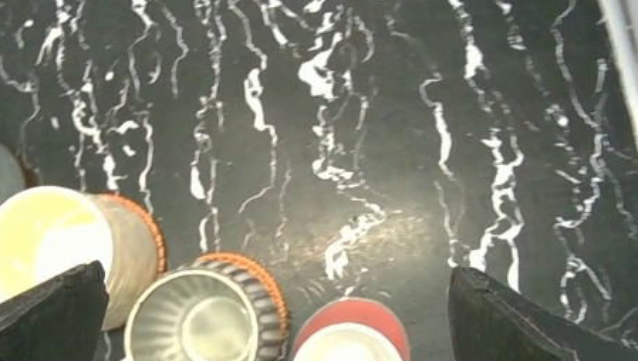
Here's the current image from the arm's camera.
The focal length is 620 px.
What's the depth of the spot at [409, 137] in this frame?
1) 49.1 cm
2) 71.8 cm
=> 1
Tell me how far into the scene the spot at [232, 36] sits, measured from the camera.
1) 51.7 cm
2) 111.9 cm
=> 1
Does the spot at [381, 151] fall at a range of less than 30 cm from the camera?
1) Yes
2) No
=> 2
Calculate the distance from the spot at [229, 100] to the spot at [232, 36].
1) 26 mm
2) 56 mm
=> 2
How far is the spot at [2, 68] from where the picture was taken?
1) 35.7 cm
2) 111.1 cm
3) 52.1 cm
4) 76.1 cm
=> 3
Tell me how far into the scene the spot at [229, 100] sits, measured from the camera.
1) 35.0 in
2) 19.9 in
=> 2
